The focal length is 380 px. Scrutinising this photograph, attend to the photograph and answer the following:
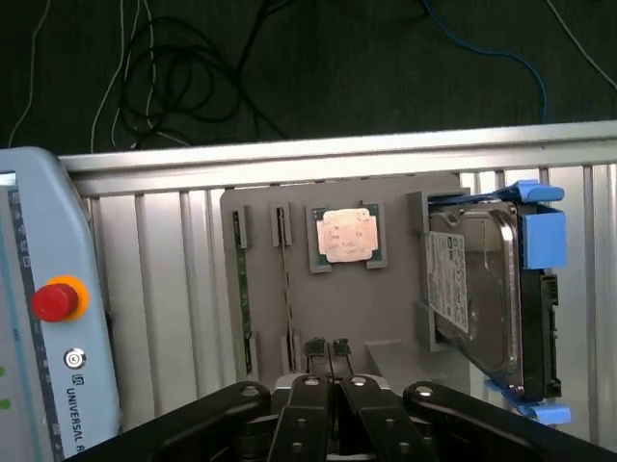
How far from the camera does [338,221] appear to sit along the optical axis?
0.313 meters

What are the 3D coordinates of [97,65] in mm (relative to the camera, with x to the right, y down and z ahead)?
(-641, -521, 1149)

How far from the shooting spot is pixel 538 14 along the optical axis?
3.742 feet

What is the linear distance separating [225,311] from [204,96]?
97.5 centimetres

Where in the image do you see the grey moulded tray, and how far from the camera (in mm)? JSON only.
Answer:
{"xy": [386, 313], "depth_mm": 331}

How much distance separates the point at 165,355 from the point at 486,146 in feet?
1.120

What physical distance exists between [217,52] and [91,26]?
0.398 m

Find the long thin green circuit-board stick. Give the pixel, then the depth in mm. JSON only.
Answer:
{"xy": [243, 290], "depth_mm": 322}

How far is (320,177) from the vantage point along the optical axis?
13.10 inches

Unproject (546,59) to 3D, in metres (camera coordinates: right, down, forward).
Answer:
(0.729, -0.541, 1.146)

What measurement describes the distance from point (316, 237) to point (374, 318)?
0.088 metres

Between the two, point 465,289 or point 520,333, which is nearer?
point 520,333

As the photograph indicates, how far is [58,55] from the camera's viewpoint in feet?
3.771

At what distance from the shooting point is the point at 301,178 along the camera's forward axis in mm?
332

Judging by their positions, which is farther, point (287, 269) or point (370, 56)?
point (370, 56)

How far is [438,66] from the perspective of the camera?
113.7cm

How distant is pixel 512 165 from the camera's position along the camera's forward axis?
1.097 ft

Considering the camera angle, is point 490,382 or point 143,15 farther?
point 143,15

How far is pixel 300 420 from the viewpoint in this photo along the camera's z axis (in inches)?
3.33

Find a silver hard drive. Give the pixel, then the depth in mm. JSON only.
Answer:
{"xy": [477, 289], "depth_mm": 218}
